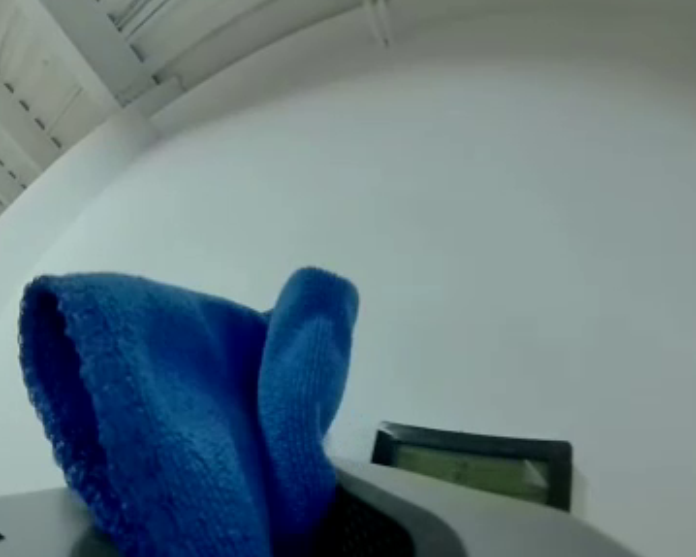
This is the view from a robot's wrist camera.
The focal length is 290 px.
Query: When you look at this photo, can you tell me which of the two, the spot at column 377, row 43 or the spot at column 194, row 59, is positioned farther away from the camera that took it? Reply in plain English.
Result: Of the spot at column 377, row 43 and the spot at column 194, row 59, the more remote from the camera is the spot at column 194, row 59.
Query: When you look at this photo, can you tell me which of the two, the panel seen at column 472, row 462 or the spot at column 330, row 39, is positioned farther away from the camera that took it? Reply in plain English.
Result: Of the panel seen at column 472, row 462 and the spot at column 330, row 39, the more remote from the camera is the spot at column 330, row 39.
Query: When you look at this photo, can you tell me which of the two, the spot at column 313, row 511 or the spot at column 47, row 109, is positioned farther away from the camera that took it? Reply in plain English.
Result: Of the spot at column 313, row 511 and the spot at column 47, row 109, the more remote from the camera is the spot at column 47, row 109.
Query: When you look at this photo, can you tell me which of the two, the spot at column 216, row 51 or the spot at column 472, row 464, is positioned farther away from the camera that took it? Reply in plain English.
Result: Of the spot at column 216, row 51 and the spot at column 472, row 464, the more remote from the camera is the spot at column 216, row 51.
